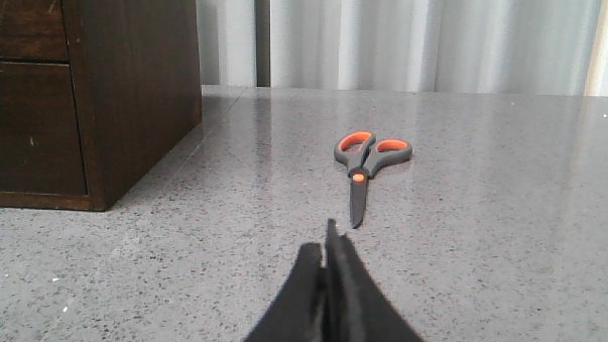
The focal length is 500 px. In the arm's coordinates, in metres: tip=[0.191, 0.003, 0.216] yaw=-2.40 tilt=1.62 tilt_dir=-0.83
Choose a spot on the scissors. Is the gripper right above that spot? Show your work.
Scissors: at (364, 167)
Spot straight below the gripper: below the image
Gap right in the image ~ 0.034 m
Gap up in the image ~ 0.333 m
Image right, in the arm's axes = (cos(yaw), sin(yaw)) = (cos(-2.40), sin(-2.40)) = (-0.737, -0.675)
Image up, in the arm's axes = (-sin(yaw), cos(yaw)) = (0.675, -0.737)
Move = gap right * image right + gap up * image up = 0.034 * (-0.737, -0.675) + 0.333 * (0.675, -0.737) = (0.200, -0.268) m
Goal = tip + move = (0.191, 0.003) + (0.200, -0.268) = (0.391, -0.265) m
Distance to move = sqrt(0.200**2 + (-0.268)**2) = 0.334 m
Lined up (within 0.02 m)? 0.334 >= 0.02, so no
